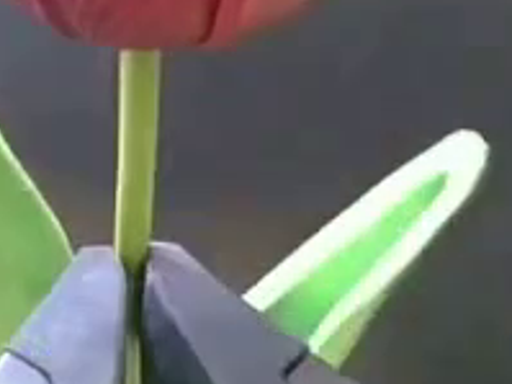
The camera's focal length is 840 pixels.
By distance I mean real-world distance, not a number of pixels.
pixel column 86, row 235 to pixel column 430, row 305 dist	113 mm
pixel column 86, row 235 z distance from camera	289 mm
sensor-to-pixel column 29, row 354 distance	72 mm
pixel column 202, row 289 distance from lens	91 mm
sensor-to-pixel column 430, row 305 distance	259 mm
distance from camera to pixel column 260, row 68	283 mm
